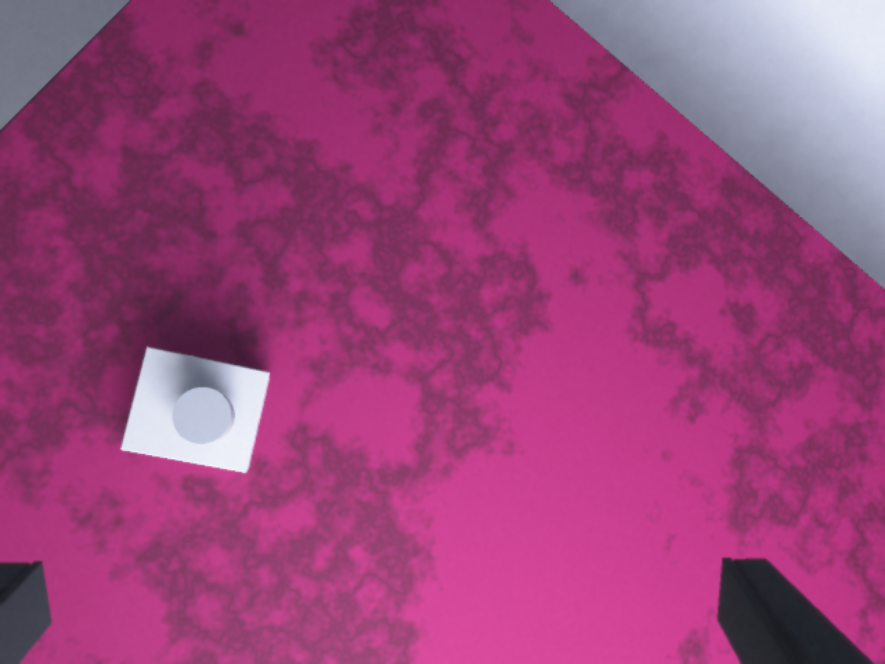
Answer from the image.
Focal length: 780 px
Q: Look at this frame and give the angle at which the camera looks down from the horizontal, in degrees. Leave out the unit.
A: 76
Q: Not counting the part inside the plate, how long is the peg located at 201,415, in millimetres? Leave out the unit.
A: 35
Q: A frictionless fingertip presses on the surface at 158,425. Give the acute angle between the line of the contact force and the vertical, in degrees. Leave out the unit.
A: 0
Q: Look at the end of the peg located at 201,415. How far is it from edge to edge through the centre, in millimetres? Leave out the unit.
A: 25
